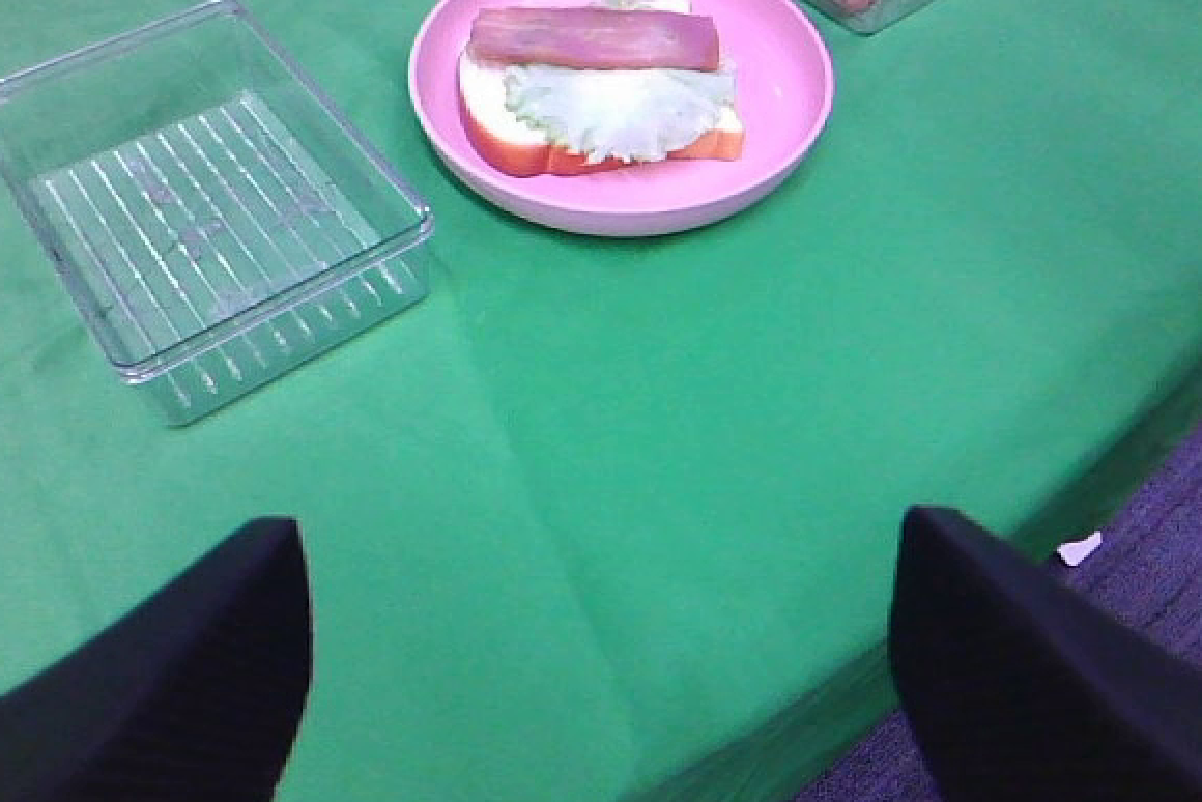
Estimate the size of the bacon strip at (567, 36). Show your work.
Physical span ≈ 12.6 cm
Edges: (471, 35), (718, 39)
Span in the image = sqrt((718 - 471)^2 + (39 - 35)^2) = 247 px
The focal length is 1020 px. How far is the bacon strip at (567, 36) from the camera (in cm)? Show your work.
Distance = focal length * physical span / span in the image = 1020 * 12.6 / 247 = 52.0 cm
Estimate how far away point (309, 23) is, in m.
0.575
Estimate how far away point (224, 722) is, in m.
0.096
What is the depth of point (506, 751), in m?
0.340
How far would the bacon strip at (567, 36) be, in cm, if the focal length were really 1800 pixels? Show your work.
Distance = focal length * physical span / span in the image = 1800 * 12.6 / 247 = 91.8 cm
